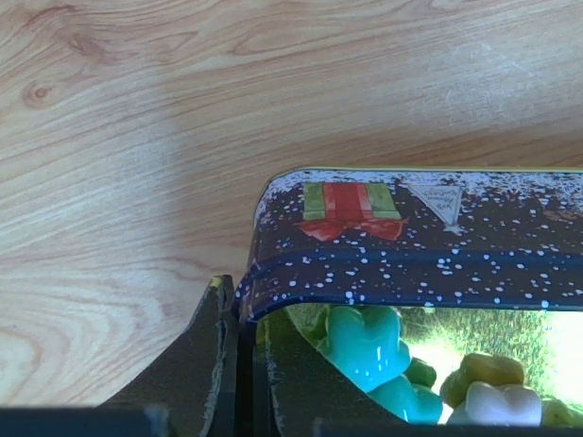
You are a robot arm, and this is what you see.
Q1. Straight-line distance, the spot at (x=150, y=205) to the spot at (x=173, y=193)? (in millimeters) Leave out the unit.
A1. 8

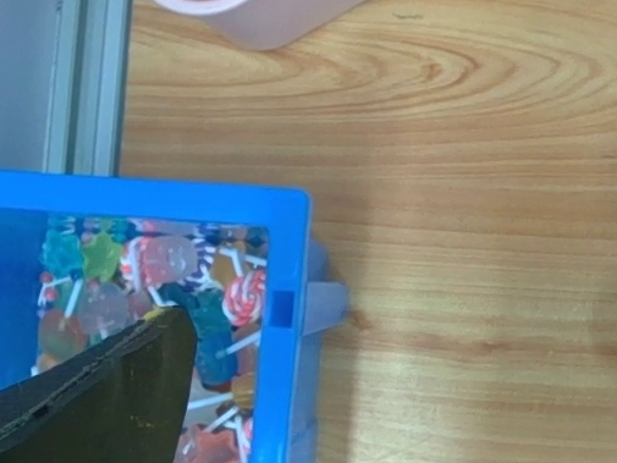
Q2. Straight-line distance, the spot at (x=456, y=401) to the spot at (x=253, y=259)? (in millimeters) Leave out the unit.
A2. 106

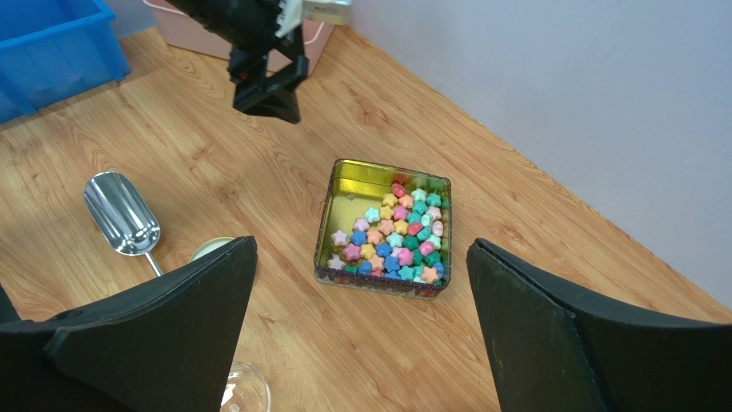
Q3. Straight-line distance, the spot at (x=344, y=59) to the spot at (x=416, y=397)? (in millimeters) Leave out the unit.
A3. 598

